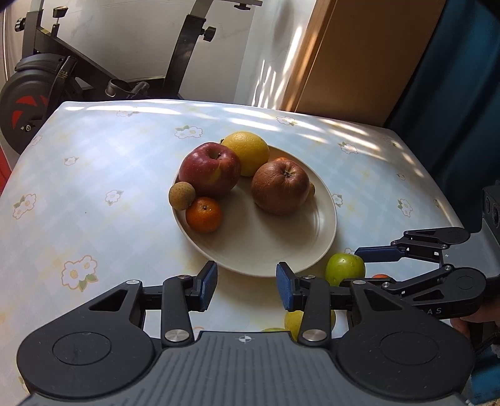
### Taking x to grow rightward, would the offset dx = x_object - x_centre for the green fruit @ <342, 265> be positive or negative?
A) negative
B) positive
B

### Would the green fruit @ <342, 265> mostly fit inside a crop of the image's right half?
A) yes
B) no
A

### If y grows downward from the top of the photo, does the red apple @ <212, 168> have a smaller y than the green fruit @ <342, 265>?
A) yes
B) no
A

